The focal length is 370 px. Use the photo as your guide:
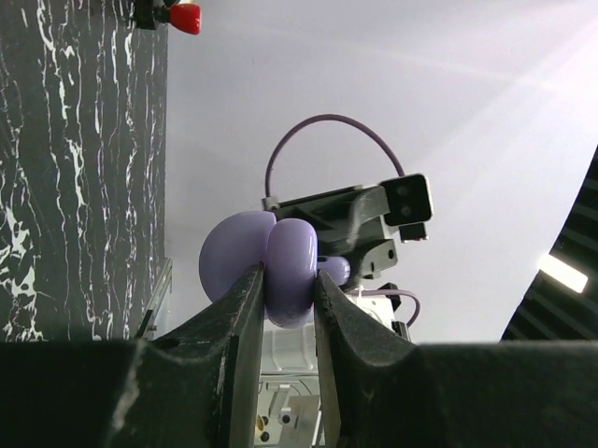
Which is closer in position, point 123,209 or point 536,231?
point 123,209

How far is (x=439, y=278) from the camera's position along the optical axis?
0.921 meters

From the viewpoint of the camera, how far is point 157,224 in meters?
0.682

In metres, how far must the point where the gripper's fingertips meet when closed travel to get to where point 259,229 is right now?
0.021

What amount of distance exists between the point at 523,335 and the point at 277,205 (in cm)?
265.9

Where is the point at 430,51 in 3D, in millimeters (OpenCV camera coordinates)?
(273, -346, 720)

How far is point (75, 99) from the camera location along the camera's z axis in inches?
11.95

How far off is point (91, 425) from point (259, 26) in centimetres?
75.4

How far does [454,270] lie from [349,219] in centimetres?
78.5

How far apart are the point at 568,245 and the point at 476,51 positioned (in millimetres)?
1887

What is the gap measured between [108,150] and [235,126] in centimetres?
37.2

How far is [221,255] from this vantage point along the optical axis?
0.148 metres

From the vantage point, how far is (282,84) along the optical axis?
71.6 cm

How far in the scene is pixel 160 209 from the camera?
2.299 feet

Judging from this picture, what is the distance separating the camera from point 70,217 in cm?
31.3

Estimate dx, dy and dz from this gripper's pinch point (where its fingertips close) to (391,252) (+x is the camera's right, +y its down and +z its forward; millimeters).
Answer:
(83, 2, 149)

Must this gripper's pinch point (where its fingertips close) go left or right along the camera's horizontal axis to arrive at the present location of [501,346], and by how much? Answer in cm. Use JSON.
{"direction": "right", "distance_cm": 2.1}

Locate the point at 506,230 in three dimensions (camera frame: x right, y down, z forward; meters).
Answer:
(0.523, 0.009, 0.887)

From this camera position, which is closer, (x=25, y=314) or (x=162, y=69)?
(x=25, y=314)

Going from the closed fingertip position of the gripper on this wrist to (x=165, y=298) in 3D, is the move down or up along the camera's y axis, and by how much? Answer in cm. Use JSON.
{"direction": "down", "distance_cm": 14.4}

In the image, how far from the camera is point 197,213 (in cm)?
79.6

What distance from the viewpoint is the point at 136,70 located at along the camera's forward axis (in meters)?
0.472

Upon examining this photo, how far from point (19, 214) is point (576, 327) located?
2.543 m

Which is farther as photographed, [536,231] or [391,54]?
[536,231]

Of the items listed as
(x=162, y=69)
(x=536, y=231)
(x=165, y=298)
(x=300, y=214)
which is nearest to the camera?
(x=300, y=214)

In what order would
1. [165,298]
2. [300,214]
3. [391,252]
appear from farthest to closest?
[165,298], [391,252], [300,214]

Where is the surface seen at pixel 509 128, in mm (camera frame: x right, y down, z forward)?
(474, -214, 791)
